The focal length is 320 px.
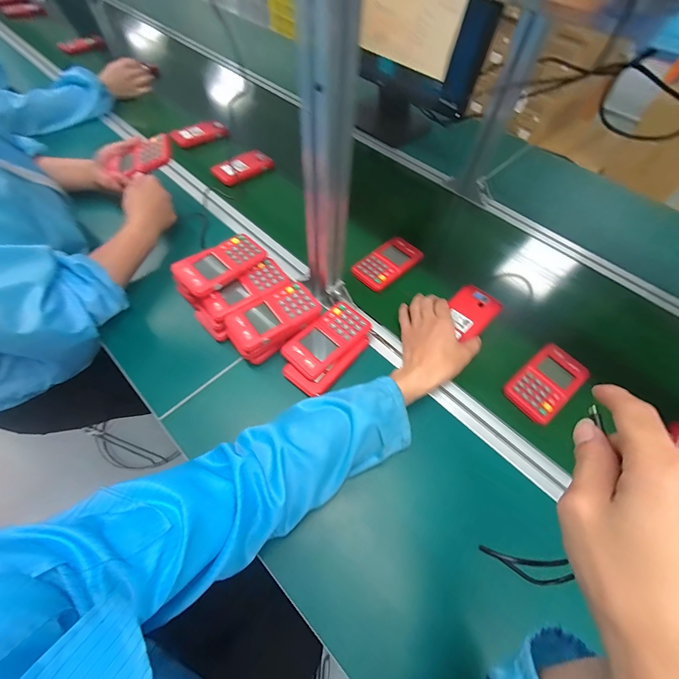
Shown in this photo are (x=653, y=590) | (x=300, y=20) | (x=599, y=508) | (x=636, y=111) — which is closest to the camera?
(x=653, y=590)

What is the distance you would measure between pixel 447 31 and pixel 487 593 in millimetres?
929

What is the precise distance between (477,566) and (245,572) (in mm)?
329

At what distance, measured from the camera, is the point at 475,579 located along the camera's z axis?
0.366 m

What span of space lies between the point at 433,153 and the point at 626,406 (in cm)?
87.3

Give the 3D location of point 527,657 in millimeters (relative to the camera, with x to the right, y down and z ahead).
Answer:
(125, 212, 215)

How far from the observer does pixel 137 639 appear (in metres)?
0.156

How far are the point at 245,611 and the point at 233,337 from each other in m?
0.389

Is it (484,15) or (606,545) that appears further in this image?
(484,15)

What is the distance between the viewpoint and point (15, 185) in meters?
0.429

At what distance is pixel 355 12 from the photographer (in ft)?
0.830

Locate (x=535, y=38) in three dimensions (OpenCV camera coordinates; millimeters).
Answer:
(296, -453, 486)

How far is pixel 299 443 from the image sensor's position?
353 mm

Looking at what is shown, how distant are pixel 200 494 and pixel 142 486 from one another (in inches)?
1.78

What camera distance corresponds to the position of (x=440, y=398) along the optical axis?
497 mm

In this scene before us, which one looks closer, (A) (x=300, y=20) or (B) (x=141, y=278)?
(A) (x=300, y=20)

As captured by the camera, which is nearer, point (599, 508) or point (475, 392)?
point (599, 508)

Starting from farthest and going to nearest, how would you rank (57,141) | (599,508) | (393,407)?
1. (57,141)
2. (393,407)
3. (599,508)

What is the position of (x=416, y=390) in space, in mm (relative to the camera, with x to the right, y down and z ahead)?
(99, 66, 414)

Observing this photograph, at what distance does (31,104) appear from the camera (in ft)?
2.455

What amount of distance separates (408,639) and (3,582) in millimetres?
373

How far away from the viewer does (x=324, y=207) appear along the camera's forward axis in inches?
15.57

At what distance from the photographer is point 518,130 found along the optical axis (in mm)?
1380
